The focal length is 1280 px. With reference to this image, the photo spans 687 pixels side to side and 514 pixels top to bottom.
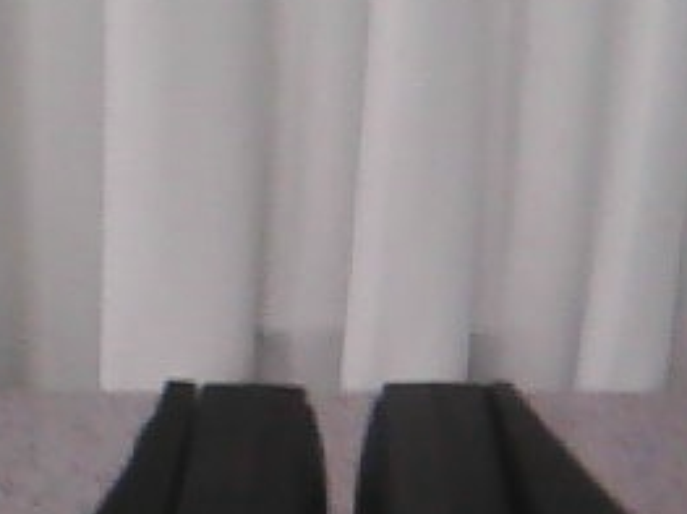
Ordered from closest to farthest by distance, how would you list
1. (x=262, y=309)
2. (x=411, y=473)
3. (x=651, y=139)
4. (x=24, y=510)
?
1. (x=411, y=473)
2. (x=24, y=510)
3. (x=651, y=139)
4. (x=262, y=309)

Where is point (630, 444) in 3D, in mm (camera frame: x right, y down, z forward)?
(146, 95, 658)

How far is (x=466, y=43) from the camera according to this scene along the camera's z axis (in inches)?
25.38

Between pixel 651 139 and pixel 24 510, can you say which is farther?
pixel 651 139

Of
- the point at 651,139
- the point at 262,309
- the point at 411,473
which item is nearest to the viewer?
the point at 411,473

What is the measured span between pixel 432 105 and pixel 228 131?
0.349ft

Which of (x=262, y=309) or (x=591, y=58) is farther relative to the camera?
(x=262, y=309)

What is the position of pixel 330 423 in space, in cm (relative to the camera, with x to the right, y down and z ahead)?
(-0.7, 8.6, 66.7)

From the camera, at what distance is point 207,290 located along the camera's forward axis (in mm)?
691

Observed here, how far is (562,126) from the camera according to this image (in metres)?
0.68

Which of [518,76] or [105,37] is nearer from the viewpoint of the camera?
[105,37]

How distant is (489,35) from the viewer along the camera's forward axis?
65.3cm

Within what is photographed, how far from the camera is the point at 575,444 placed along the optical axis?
65.6cm

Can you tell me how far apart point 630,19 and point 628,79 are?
0.03 m

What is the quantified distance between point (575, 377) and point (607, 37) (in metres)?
0.19

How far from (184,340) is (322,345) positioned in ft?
0.28

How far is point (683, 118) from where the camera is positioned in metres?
0.66

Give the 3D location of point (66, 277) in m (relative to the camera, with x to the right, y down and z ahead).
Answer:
(-0.153, 0.011, 0.712)

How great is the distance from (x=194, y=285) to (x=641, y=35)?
0.27 m

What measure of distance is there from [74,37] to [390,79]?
165mm

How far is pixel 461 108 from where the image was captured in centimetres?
65.7

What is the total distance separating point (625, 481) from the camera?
0.63 metres

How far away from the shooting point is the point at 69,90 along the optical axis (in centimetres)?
66.9
